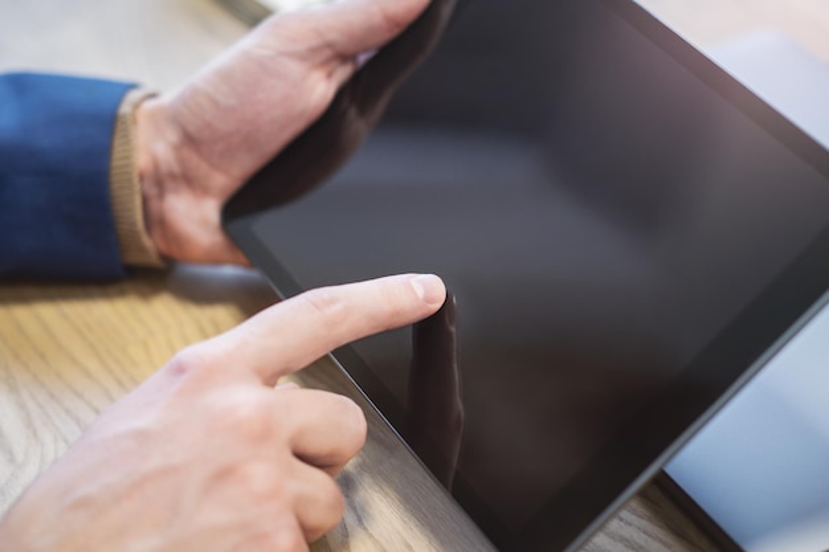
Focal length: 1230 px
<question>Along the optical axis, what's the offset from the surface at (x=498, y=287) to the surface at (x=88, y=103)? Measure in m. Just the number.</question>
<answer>0.078</answer>
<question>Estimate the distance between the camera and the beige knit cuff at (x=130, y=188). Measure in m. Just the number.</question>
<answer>0.542</answer>
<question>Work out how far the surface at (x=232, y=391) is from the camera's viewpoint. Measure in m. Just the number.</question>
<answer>0.431</answer>
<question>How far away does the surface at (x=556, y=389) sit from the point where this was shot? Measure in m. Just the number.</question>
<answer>0.436</answer>
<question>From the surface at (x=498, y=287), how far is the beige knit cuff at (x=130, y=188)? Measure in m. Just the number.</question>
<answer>0.182</answer>
